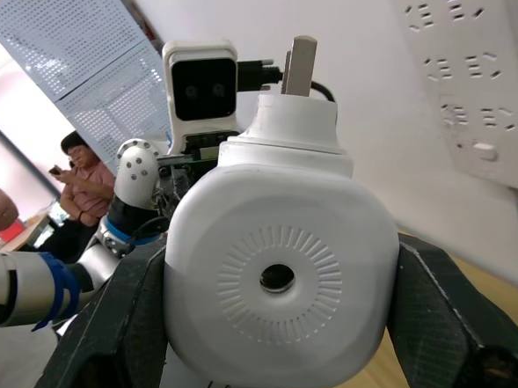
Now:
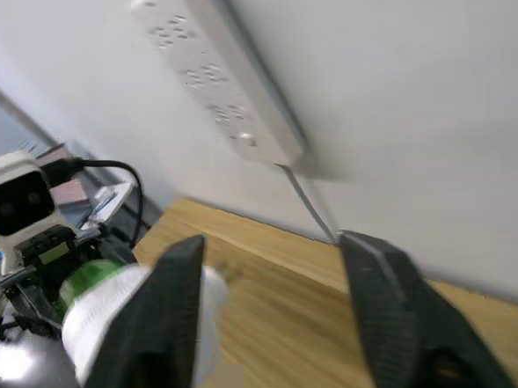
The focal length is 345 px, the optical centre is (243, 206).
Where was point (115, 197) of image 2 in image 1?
hidden
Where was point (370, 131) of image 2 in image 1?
out of view
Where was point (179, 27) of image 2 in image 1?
[458, 4]
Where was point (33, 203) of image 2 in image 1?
moved
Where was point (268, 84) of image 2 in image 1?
out of view
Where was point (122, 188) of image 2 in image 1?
hidden
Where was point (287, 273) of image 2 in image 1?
hidden
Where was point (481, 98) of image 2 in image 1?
out of view
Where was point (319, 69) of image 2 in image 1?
out of view
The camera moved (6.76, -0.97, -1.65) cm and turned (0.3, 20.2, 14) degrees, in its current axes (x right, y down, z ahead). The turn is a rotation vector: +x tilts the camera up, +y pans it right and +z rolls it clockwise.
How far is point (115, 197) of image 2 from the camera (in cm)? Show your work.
In image 1: hidden, so can't triangulate
Depth by eye ≈ 116.6 cm
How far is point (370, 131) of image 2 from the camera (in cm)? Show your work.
In image 1: out of view, so can't triangulate
Depth by eye ≈ 26.7 cm
